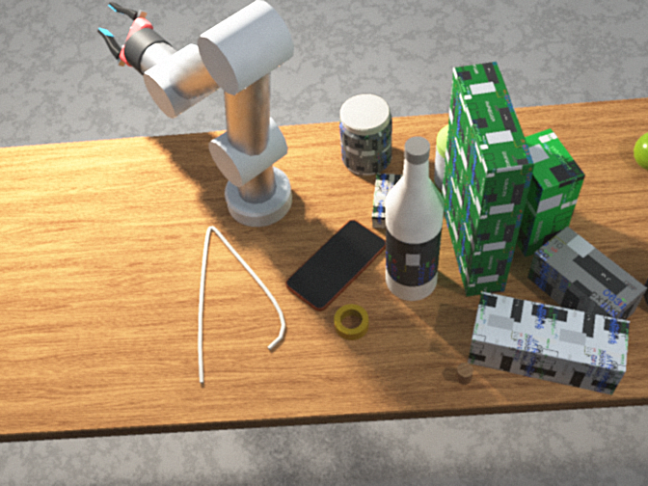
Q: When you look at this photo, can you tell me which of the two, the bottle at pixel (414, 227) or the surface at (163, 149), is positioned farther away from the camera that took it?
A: The surface at (163, 149).
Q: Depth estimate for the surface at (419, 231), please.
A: 3.3 ft.
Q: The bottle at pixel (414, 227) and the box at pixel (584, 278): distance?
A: 0.9 ft.
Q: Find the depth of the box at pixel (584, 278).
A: 3.6 ft.
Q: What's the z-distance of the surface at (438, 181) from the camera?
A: 4.1 ft.
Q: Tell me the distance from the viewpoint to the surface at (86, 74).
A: 8.8 ft.
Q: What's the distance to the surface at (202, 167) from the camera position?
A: 4.4 ft.
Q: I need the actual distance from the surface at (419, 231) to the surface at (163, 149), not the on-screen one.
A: 1.8 ft.
